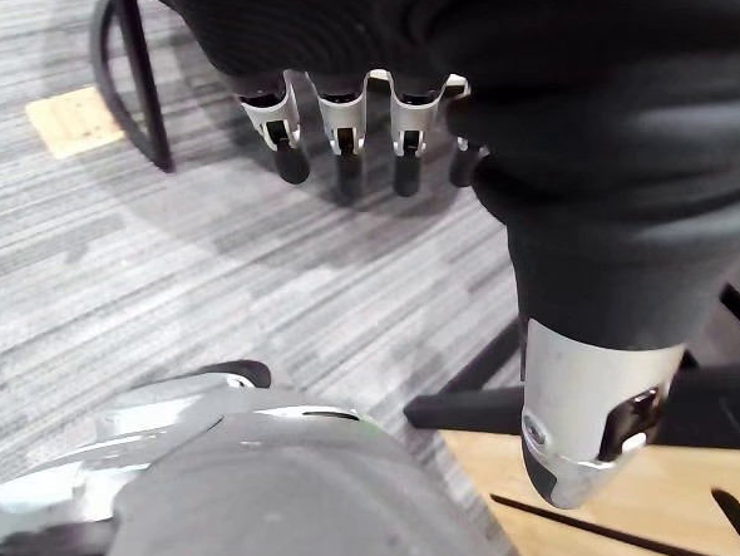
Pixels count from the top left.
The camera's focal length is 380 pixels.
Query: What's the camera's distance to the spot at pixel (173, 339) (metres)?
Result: 0.572 metres
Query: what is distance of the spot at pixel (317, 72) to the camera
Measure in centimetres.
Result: 8.5 centimetres
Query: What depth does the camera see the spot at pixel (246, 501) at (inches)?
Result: 6.3 inches
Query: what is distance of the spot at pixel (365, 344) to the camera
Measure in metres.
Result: 0.660 metres
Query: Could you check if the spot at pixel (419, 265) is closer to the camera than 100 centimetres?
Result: yes
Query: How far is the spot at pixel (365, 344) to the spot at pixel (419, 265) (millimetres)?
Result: 199 millimetres
